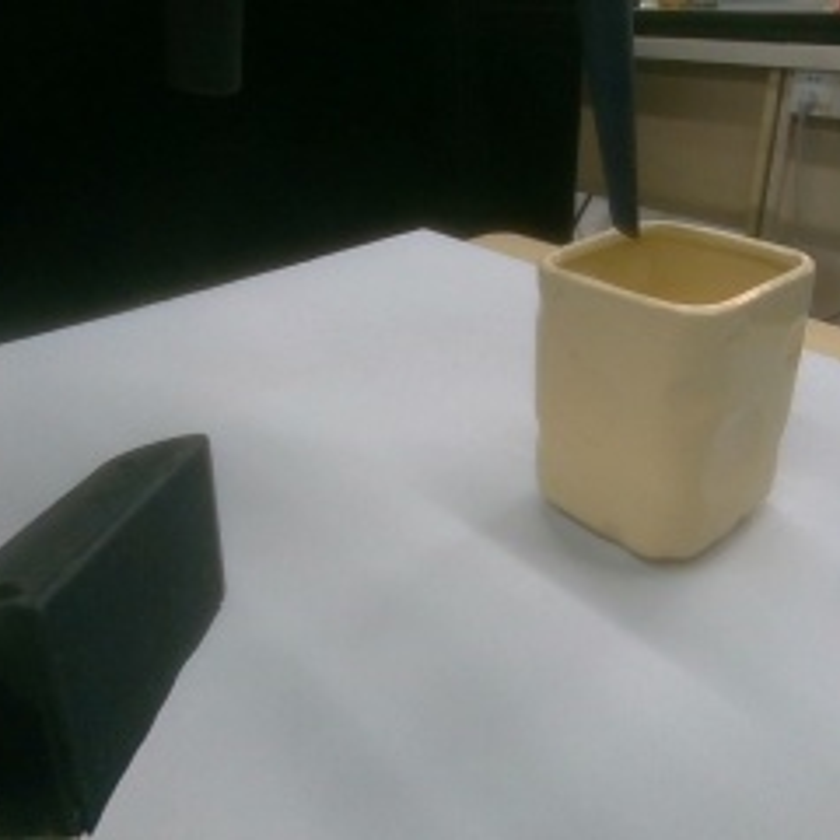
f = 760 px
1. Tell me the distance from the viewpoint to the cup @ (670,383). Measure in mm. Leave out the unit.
254
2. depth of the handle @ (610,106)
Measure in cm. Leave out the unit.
23.1
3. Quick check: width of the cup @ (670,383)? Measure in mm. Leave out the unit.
97
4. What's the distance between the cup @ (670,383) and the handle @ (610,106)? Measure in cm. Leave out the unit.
8.9
